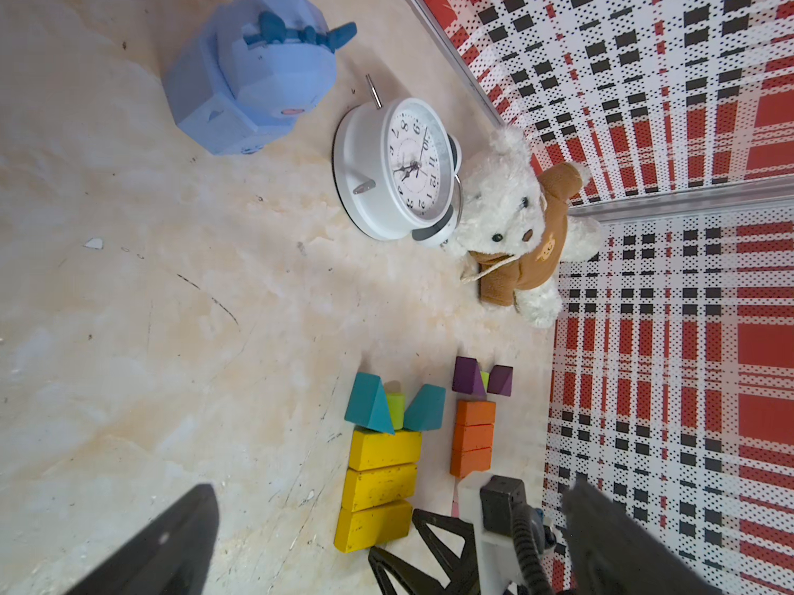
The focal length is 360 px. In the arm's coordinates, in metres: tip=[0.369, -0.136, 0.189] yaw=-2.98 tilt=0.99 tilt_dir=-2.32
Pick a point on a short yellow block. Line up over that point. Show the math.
Short yellow block: at (376, 449)
Spot straight below the gripper: (157, 412)
Error right in the image ≈ 0.174 m
Error up in the image ≈ -0.060 m
Image right, in the arm's axes = (cos(yaw), sin(yaw)) = (cos(-2.98), sin(-2.98)) = (-0.987, -0.161)
Image up, in the arm's axes = (-sin(yaw), cos(yaw)) = (0.161, -0.987)
Move = error right × image right + error up × image up = 0.174 × (-0.987, -0.161) + (-0.060) × (0.161, -0.987) = (-0.181, 0.031) m
New position = tip + move = (0.369, -0.136) + (-0.181, 0.031) = (0.188, -0.105) m
Length of the move = √((-0.181)² + 0.031²) = 0.184 m
Lined up already (within 0.02 m)? 0.184 ≥ 0.02, so no
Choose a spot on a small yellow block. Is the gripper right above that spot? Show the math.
Small yellow block: at (372, 526)
Spot straight below the gripper: (157, 412)
Error right in the image ≈ 0.172 m
Error up in the image ≈ -0.123 m
Image right, in the arm's axes = (cos(yaw), sin(yaw)) = (cos(-2.98), sin(-2.98)) = (-0.987, -0.161)
Image up, in the arm's axes = (-sin(yaw), cos(yaw)) = (0.161, -0.987)
Move = error right × image right + error up × image up = 0.172 × (-0.987, -0.161) + (-0.123) × (0.161, -0.987) = (-0.190, 0.094) m
New position = tip + move = (0.369, -0.136) + (-0.190, 0.094) = (0.179, -0.042) m
Length of the move = √((-0.190)² + 0.094²) = 0.212 m
Lined up (within 0.02 m)? 0.212 ≥ 0.02, so no
